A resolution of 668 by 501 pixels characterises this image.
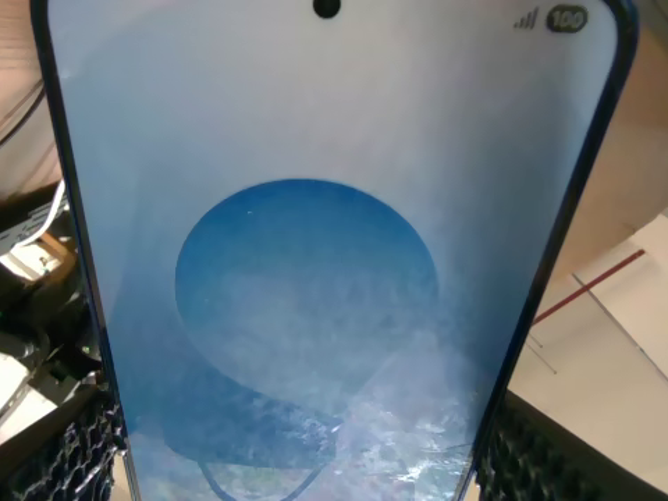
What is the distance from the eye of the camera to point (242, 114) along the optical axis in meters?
0.063

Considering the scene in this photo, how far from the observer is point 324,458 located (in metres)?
0.091

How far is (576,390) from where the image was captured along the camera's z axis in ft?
9.485

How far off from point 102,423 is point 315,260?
54 millimetres

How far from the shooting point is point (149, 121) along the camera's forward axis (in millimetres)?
64

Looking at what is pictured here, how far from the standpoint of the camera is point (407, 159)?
0.066 metres

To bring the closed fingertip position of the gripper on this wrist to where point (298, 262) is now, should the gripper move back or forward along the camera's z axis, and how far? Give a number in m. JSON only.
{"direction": "back", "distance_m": 0.022}

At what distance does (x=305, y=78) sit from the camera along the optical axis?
0.201 ft

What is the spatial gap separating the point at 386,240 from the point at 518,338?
2.9 cm

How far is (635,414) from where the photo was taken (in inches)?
100.42

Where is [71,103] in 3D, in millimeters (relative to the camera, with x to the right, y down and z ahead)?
(-39, -22, 63)

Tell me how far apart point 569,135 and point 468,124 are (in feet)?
0.046

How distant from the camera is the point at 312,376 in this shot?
0.269ft

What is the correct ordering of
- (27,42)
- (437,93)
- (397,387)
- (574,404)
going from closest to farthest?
(437,93), (397,387), (27,42), (574,404)

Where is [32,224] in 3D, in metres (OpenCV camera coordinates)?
(-0.387, -0.033, 0.550)

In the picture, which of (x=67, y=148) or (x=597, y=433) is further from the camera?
(x=597, y=433)

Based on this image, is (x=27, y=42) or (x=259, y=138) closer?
(x=259, y=138)

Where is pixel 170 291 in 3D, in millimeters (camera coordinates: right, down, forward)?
(-28, 7, 75)

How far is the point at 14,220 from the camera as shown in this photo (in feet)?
1.692

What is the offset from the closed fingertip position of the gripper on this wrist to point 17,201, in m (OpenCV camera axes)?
(-0.384, -0.095, 0.435)

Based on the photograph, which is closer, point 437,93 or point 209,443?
point 437,93

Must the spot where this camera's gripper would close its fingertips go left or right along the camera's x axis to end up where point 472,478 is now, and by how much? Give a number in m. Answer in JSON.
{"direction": "right", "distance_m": 0.036}

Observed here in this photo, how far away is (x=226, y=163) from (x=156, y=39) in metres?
0.019

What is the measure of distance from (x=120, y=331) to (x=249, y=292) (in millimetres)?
27

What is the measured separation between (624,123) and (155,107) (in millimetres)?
945

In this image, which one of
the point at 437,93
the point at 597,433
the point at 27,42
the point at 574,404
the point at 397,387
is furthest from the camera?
the point at 574,404

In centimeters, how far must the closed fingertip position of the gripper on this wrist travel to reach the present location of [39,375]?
49.5
